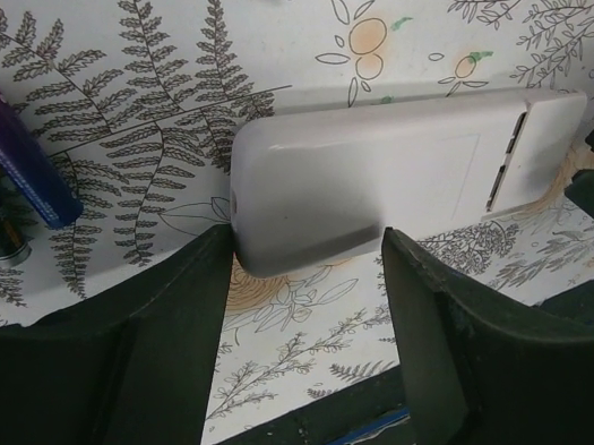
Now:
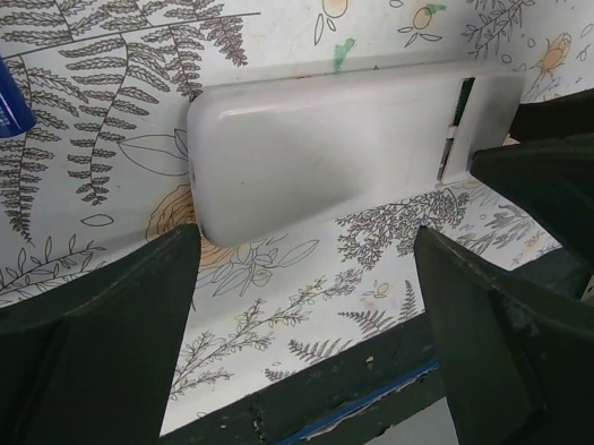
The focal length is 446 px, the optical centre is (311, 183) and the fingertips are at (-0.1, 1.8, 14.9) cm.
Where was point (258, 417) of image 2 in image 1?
[303, 426]
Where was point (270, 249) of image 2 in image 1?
[309, 290]
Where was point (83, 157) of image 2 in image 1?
[127, 229]
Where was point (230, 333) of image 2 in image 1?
[272, 361]
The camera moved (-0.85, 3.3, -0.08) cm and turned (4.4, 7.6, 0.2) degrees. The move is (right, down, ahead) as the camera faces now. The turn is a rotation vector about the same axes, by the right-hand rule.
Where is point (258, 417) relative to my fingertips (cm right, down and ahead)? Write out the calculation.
In image 1: (303, 426)
Lens distortion: small
With the camera's turn undone = (303, 426) rotated by (-4.4, -7.6, -0.2) degrees = (242, 476)
Parallax in y = 476 − 417 = 59 px
Pixels from centre = 476 − 183 = 293 px
Depth = (focal length × move down − pixels from centre × move ahead) / parallax = (446 × 3.3 − 293 × (-0.08)) / 59 = (1471.8 − (-23.44)) / 59 = 1495.24 / 59 = 25.3 cm
Right of the camera = (x − centre x) × depth / focal length = (258 − 311) × 25.3 / 446 = -3.0 cm
Down from the camera = (y − centre y) × depth / focal length = (417 − 183) × 25.3 / 446 = 13.3 cm
Offset = (right, down, depth) − fingertips = (-3.0, 13.3, 25.3) − (-0.1, 1.8, 14.9) = (-2.9, 11.5, 10.4) cm
Would closing now pinch that exact spot? no
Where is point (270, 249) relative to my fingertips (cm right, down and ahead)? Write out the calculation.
In image 1: (309, 290)
Lens distortion: small
With the camera's turn undone = (309, 290) rotated by (-4.4, -7.6, -0.2) degrees = (249, 328)
Parallax in y = 328 − 249 = 79 px
Pixels from centre = 328 − 183 = 145 px
Depth = (focal length × move down − pixels from centre × move ahead) / parallax = (446 × 3.3 − 145 × (-0.08)) / 79 = (1471.8 − (-11.6)) / 79 = 1483.4 / 79 = 18.8 cm
Right of the camera = (x − centre x) × depth / focal length = (270 − 311) × 18.8 / 446 = -1.7 cm
Down from the camera = (y − centre y) × depth / focal length = (249 − 183) × 18.8 / 446 = 2.8 cm
Offset = (right, down, depth) − fingertips = (-1.7, 2.8, 18.8) − (-0.1, 1.8, 14.9) = (-1.6, 1.0, 3.9) cm
Would closing now pinch that exact spot? no
